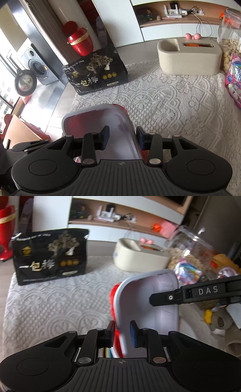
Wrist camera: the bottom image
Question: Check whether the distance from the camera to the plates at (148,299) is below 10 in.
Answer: Yes

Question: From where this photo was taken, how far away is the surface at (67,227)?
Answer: 51.0 in from the camera.

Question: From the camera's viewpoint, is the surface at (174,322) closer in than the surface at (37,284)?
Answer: Yes

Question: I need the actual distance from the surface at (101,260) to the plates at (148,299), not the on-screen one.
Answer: They're about 14.8 in apart.

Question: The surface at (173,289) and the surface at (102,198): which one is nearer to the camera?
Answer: That's the surface at (173,289).

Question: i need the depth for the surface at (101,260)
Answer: Its depth is about 20.4 in.

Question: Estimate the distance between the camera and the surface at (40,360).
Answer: About 2.0 in.

